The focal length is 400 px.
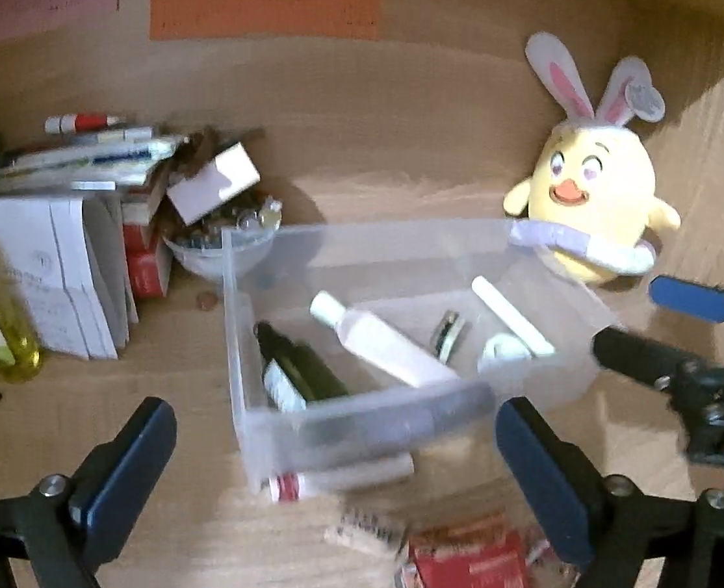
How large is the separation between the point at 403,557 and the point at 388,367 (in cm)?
13.3

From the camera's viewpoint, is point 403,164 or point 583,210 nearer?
point 583,210

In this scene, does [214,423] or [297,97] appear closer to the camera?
[214,423]

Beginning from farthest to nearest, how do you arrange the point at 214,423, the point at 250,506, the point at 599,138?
the point at 599,138 → the point at 214,423 → the point at 250,506

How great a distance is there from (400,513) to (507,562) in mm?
70

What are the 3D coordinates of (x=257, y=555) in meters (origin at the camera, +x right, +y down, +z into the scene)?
(-0.053, 0.139, 0.174)

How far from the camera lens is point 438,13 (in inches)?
12.42

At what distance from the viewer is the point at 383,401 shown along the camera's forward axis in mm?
179

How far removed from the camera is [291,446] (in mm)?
182

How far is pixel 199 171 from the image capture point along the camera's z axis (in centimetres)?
27.5

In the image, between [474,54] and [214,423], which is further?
[474,54]

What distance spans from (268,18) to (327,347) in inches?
11.33

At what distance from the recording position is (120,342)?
266 mm

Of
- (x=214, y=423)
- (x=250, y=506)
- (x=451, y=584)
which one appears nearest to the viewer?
(x=451, y=584)

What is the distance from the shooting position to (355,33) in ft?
1.026

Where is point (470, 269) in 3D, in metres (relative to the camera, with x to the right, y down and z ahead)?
(0.103, -0.023, 0.368)

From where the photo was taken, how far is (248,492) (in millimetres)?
203

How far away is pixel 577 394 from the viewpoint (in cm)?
27.5

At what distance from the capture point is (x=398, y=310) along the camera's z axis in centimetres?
34.7

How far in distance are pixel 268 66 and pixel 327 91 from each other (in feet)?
0.204

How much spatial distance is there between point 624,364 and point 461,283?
24.0 cm

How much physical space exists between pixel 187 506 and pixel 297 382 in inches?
3.94

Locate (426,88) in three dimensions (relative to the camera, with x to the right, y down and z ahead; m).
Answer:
(0.068, -0.207, 0.364)
